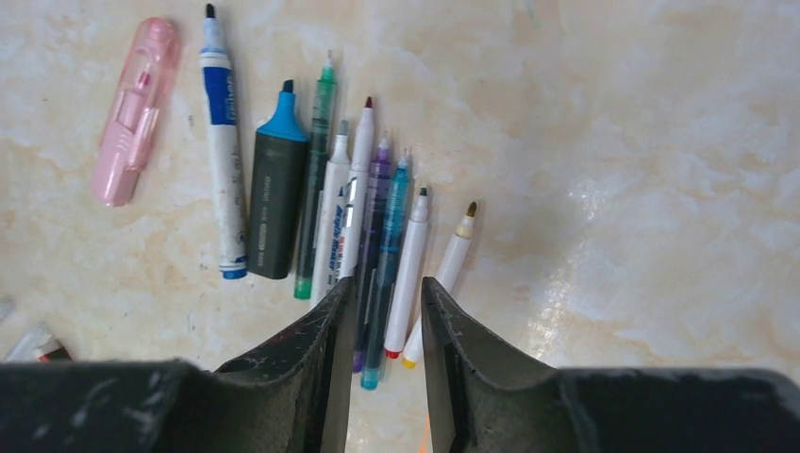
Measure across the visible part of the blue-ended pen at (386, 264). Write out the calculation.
Physical span ~ 12.2 cm
Edges: (366, 389), (405, 154)
Apparent span = sqrt((405 - 366)**2 + (389 - 154)**2) = 238 px
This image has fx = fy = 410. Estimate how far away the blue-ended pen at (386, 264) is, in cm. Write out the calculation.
Depth = focal length * physical span / apparent span = 410 * 12.2 / 238 = 21.0 cm
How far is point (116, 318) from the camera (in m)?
0.265
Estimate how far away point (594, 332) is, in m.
0.184
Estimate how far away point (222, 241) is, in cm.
21.4
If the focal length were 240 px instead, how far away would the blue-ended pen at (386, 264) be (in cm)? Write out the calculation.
Depth = focal length * physical span / apparent span = 240 * 12.2 / 238 = 12.3 cm
